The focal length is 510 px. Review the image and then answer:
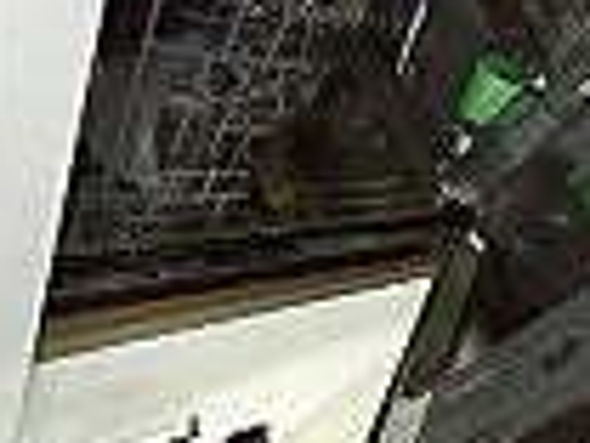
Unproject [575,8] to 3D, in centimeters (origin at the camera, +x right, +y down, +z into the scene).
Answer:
(38.6, -29.5, 65.5)

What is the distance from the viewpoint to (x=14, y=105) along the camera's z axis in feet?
0.675

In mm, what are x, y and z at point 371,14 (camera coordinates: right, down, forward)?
(124, -336, 810)

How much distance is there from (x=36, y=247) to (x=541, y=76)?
2.228ft

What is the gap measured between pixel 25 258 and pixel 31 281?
0.028 metres

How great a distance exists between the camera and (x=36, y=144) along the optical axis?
22.8cm

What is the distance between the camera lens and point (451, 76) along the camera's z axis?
2.542ft

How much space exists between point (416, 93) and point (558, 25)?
0.726ft

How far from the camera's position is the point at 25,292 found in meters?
0.325

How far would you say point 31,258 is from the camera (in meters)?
0.299

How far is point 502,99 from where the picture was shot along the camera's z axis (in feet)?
2.486

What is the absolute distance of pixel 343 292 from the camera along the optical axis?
2.548 feet

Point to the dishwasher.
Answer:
[241, 150]

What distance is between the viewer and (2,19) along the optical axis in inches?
6.92
